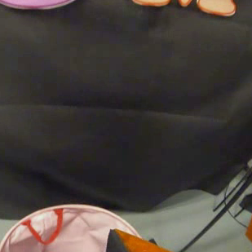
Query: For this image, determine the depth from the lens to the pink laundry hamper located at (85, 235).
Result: approx. 27.4 in
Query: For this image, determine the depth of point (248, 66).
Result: approx. 29.3 in
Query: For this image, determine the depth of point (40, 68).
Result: approx. 23.6 in
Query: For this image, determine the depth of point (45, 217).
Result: approx. 23.6 in
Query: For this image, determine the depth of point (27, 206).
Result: approx. 36.3 in
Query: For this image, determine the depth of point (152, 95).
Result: approx. 28.8 in
